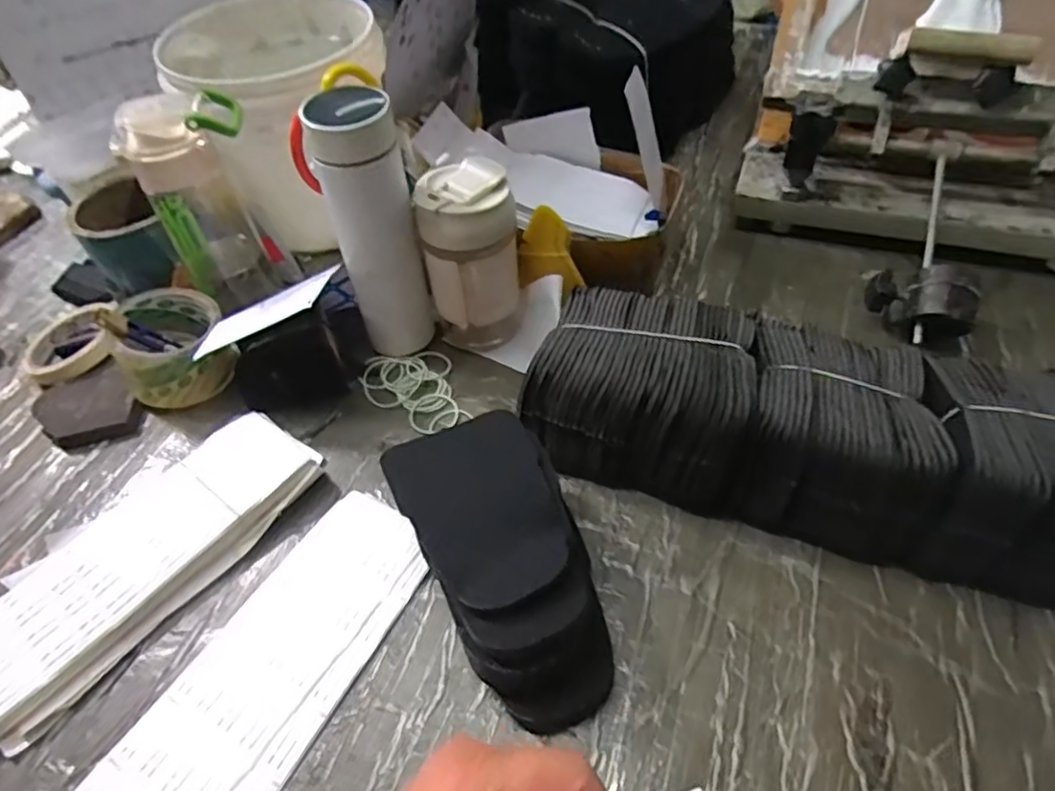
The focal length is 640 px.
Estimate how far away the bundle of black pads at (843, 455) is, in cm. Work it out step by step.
Endpoints: (752, 423), (958, 465)
True size: about 15.1 cm
Size in pixels = sqrt((958 - 752)^2 + (465 - 423)^2) = 210 px
Depth = focal length * true size / size in pixels = 640 * 15.1 / 210 = 46.0 cm
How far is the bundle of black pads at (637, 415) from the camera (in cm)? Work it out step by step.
Endpoints: (530, 365), (748, 429)
True size: about 17.7 cm
Size in pixels = sqrt((748 - 530)^2 + (429 - 365)^2) = 227 px
Depth = focal length * true size / size in pixels = 640 * 17.7 / 227 = 49.9 cm
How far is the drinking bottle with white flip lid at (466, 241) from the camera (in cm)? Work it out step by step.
Endpoints: (455, 163), (492, 347)
True size: about 16.7 cm
Size in pixels = sqrt((492 - 455)^2 + (347 - 163)^2) = 188 px
Depth = focal length * true size / size in pixels = 640 * 16.7 / 188 = 56.9 cm
